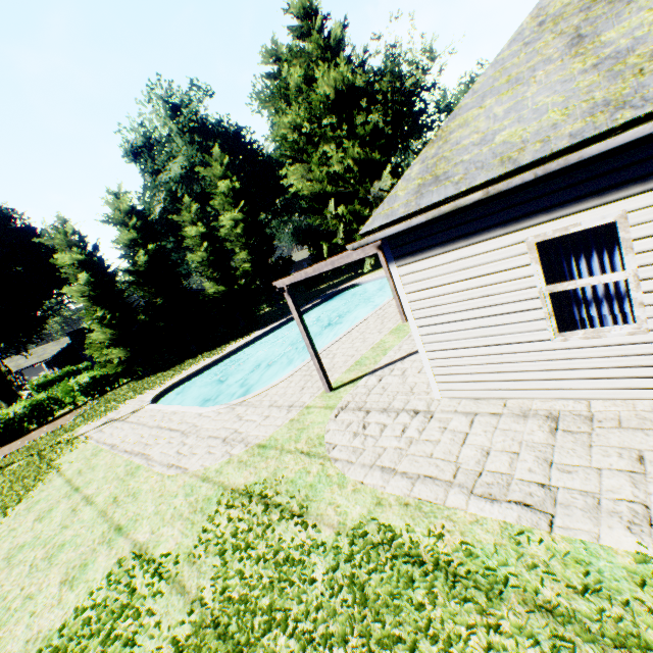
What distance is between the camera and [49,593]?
17.5 ft

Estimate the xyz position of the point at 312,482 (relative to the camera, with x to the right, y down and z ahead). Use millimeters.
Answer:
(-230, 2595, 5445)

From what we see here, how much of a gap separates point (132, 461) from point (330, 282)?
33624mm

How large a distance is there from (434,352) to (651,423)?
293 cm

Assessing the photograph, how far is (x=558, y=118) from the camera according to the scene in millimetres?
3916

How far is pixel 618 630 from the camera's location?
96.4 inches

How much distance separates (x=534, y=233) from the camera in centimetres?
438

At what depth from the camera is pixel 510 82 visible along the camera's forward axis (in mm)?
4828

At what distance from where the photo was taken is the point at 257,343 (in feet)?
73.5

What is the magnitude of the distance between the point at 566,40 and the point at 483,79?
1.15 metres

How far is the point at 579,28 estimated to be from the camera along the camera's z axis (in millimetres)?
4391

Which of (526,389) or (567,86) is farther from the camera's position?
(526,389)

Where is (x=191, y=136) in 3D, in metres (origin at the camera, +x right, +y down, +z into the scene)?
(-14.83, -20.87, 35.81)

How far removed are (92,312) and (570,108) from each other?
2699cm

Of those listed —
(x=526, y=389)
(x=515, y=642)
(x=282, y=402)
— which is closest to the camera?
(x=515, y=642)

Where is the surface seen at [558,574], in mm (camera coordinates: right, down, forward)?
(2074, 2220, 2918)

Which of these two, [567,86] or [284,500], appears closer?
[567,86]

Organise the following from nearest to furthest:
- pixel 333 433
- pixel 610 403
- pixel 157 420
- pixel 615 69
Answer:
pixel 615 69, pixel 610 403, pixel 333 433, pixel 157 420

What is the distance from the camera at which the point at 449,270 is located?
526 cm

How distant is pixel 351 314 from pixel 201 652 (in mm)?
24922

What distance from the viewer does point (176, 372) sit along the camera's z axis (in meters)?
20.6

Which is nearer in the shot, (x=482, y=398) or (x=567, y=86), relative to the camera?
(x=567, y=86)

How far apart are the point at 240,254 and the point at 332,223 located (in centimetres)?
960
